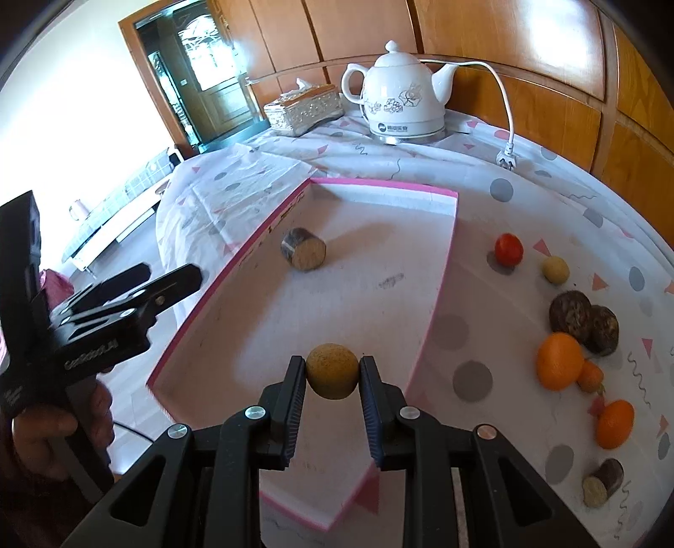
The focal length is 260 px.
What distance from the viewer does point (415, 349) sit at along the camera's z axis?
6.87 inches

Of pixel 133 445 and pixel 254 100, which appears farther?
pixel 254 100

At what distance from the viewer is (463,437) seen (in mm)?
66

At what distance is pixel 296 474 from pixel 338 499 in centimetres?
3.3

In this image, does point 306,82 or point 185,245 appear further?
point 306,82

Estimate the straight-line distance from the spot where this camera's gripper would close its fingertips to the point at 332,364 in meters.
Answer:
0.02

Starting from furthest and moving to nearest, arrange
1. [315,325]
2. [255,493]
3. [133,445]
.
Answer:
[133,445] > [315,325] > [255,493]

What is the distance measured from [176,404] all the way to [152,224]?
232.2cm

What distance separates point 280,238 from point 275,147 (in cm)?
35.6

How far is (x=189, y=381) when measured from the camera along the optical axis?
200 mm

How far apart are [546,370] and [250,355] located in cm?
22.6

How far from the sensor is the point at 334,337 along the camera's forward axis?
19.6 centimetres

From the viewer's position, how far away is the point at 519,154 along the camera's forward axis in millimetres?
306

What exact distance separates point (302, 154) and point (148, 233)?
2.03m

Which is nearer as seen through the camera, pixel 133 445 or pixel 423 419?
pixel 423 419

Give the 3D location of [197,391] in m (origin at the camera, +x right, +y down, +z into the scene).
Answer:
(-0.115, 0.084, 0.192)

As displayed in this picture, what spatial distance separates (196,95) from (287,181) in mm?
4084

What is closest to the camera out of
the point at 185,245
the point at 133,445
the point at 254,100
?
the point at 185,245

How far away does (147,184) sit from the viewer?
63.19 inches

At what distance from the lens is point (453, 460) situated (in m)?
0.06

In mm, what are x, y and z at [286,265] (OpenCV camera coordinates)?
(-45, -28, 255)

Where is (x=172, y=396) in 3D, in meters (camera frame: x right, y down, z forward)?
(-0.142, 0.091, 0.189)

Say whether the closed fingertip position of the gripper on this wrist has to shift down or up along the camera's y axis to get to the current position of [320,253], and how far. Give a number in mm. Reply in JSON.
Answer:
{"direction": "up", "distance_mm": 74}

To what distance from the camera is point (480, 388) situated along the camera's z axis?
149 millimetres

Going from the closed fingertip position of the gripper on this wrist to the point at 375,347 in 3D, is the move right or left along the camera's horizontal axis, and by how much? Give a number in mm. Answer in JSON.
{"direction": "right", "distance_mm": 31}

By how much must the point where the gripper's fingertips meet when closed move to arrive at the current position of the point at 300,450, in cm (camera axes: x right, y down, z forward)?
(-2.1, 6.7, 2.0)

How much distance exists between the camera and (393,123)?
1.185 ft
